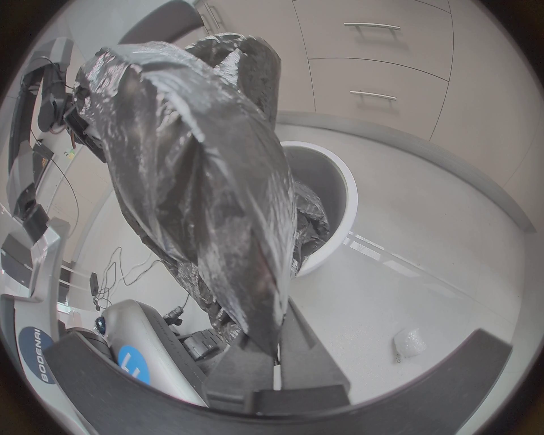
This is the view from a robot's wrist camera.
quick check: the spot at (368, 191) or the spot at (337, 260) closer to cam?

spot at (337, 260)

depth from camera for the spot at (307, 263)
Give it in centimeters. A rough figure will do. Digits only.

14

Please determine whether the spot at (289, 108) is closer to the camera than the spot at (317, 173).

no

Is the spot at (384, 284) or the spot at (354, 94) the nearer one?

spot at (384, 284)

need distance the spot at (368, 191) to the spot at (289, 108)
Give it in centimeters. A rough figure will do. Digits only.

51

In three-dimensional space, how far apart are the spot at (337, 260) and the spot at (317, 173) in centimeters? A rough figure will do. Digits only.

24

